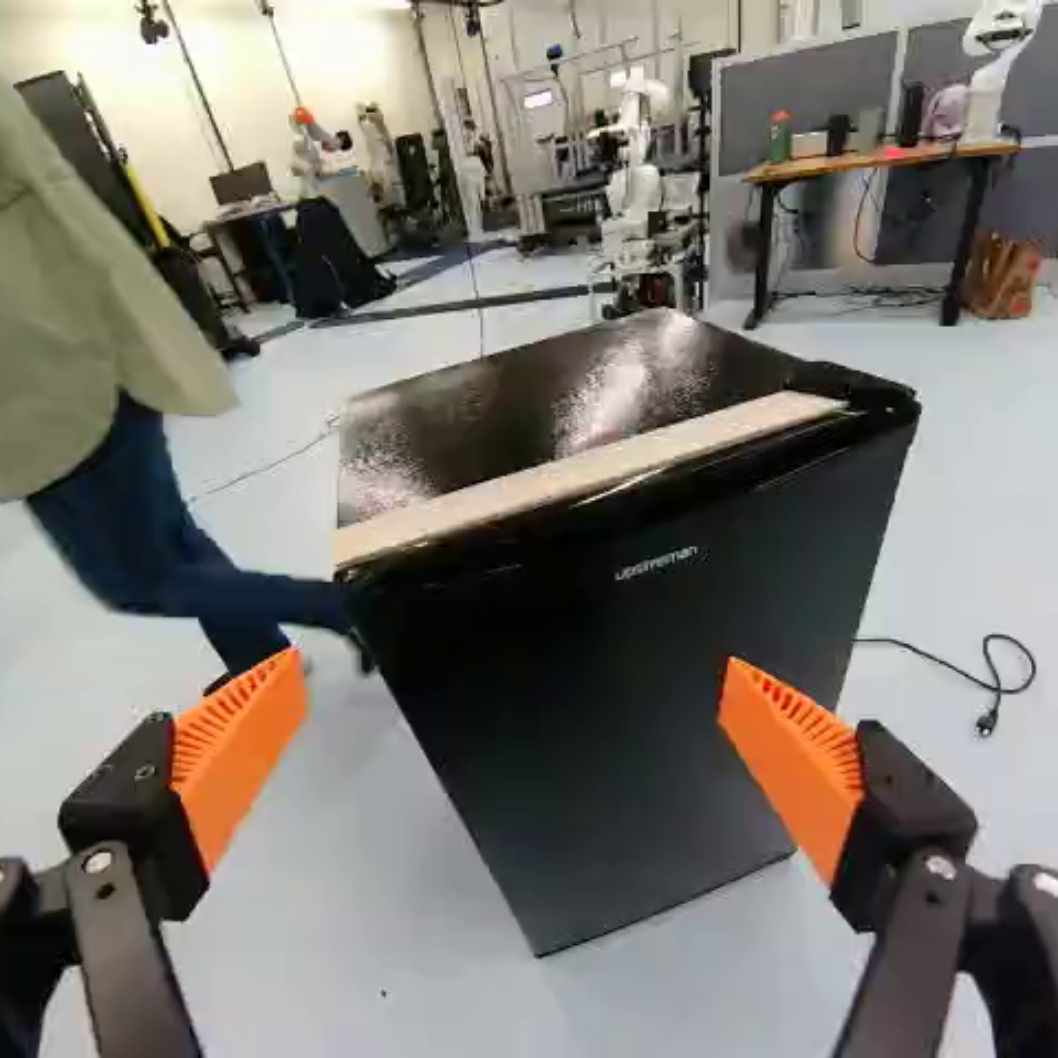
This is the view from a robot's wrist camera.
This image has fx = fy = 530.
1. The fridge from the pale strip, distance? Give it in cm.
15.5
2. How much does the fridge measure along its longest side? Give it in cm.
86.5
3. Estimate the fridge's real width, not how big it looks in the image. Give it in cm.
45.6
